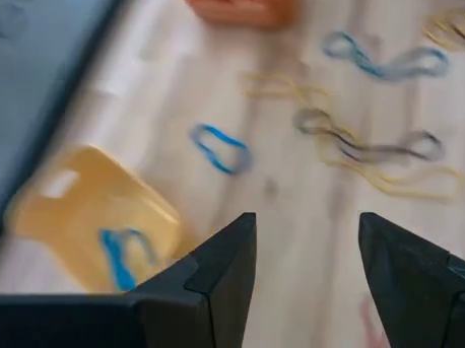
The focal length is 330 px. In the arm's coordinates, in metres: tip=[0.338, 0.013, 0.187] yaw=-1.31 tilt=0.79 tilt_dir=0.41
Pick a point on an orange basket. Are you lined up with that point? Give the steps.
Orange basket: pixel (266, 13)
Going straight down, the gripper lands at: (326, 283)
Gap right in the picture: about -0.049 m
Gap up in the picture: about 0.290 m
Picture right, in the arm's axes = (cos(yaw), sin(yaw)) = (cos(-1.31), sin(-1.31)) = (0.258, -0.966)
Picture up, in the arm's axes = (-sin(yaw), cos(yaw)) = (0.966, 0.258)
Move = gap right * picture right + gap up * picture up = -0.049 * (0.258, -0.966) + 0.290 * (0.966, 0.258) = (0.267, 0.122) m
Target = tip + move = (0.338, 0.013) + (0.267, 0.122) = (0.605, 0.135) m
Distance to move = sqrt(0.267^2 + 0.122^2) = 0.294 m
Lined up (within 0.02 m)? 0.294 >= 0.02, so no
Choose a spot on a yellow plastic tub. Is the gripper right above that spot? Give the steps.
Yellow plastic tub: pixel (85, 199)
Going straight down, the gripper lands at: (326, 283)
Gap right in the picture: about -0.247 m
Gap up in the picture: about 0.087 m
Picture right, in the arm's axes = (cos(yaw), sin(yaw)) = (cos(-1.31), sin(-1.31)) = (0.258, -0.966)
Picture up, in the arm's axes = (-sin(yaw), cos(yaw)) = (0.966, 0.258)
Move = gap right * picture right + gap up * picture up = -0.247 * (0.258, -0.966) + 0.087 * (0.966, 0.258) = (0.020, 0.261) m
Target = tip + move = (0.338, 0.013) + (0.020, 0.261) = (0.358, 0.274) m
Distance to move = sqrt(0.020^2 + 0.261^2) = 0.262 m
Lined up (within 0.02 m)? 0.262 >= 0.02, so no
